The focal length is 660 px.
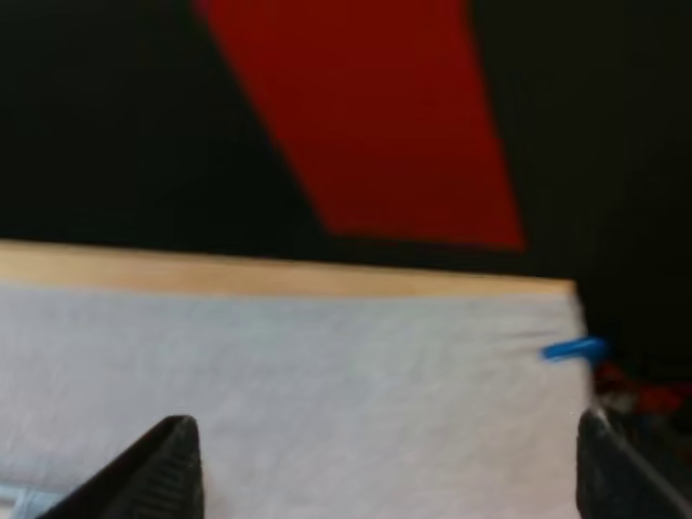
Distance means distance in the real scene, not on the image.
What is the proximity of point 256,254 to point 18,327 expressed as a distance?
30.0 centimetres

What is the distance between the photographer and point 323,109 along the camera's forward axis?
0.65m

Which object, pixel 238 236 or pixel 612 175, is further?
pixel 238 236

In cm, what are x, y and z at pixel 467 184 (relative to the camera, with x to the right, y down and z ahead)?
(12.1, -9.1, 69.9)

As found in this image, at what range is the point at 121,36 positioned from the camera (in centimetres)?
62.2

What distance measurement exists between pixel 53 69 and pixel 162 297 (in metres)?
0.26

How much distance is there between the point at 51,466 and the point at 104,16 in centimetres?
39.6

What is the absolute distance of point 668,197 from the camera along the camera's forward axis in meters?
0.67

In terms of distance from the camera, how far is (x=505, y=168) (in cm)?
67.3

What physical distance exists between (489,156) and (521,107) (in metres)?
0.07

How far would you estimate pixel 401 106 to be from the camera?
0.63 metres

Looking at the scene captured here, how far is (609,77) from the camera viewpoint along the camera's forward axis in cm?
56.7

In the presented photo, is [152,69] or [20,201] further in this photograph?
[20,201]

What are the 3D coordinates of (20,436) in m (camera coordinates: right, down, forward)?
(-0.268, 0.134, 0.534)

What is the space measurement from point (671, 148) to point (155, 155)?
529 mm

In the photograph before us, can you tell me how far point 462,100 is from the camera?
614mm

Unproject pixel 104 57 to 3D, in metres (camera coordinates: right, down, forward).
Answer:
(-0.242, -0.206, 0.644)

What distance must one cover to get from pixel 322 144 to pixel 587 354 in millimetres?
331

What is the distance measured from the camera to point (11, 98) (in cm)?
70.5

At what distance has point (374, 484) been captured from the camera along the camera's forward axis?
523mm

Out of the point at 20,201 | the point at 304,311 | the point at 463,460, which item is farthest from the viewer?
the point at 20,201

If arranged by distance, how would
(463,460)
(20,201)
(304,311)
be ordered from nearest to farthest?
(463,460)
(304,311)
(20,201)

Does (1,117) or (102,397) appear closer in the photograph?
(102,397)
